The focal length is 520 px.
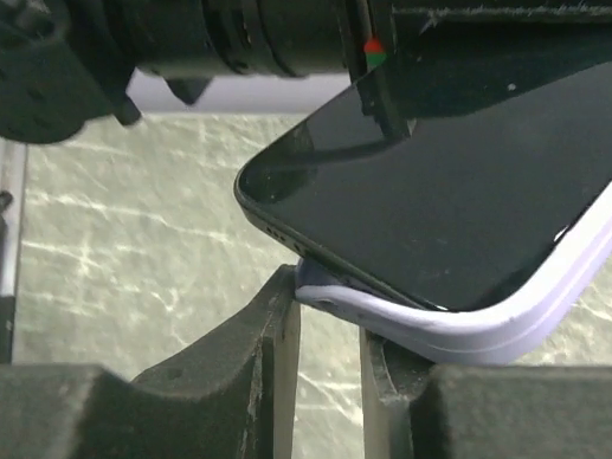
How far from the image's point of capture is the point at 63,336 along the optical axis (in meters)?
0.432

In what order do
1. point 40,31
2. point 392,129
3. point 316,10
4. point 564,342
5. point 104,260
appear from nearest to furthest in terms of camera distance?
point 392,129, point 316,10, point 40,31, point 104,260, point 564,342

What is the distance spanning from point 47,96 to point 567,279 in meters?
0.196

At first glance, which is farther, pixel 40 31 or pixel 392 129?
pixel 40 31

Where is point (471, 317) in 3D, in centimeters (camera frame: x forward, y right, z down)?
(7.4, 2.5, 1.3)

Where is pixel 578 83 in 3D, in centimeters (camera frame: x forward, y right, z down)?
(9.9, 5.5, -3.0)

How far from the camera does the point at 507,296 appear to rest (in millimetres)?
74

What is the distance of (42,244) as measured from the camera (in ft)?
1.575

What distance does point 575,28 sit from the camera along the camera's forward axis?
4.41 inches

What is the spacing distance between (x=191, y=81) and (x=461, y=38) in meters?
0.132

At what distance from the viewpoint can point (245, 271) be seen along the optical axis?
0.505 meters

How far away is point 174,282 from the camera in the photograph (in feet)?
1.583

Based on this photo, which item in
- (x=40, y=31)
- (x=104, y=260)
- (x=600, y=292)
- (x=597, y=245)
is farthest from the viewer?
(x=600, y=292)

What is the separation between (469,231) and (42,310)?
17.24 inches

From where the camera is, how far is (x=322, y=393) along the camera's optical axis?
0.443m

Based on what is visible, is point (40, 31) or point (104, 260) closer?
point (40, 31)

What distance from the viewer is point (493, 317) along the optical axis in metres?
0.073

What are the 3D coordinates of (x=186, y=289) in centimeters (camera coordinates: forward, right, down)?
(48.1, -10.7, 5.4)

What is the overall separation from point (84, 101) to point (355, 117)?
0.134m

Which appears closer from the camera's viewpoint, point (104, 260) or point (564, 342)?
point (104, 260)

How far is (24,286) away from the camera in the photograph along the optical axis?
452 millimetres

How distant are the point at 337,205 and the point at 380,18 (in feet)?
0.207
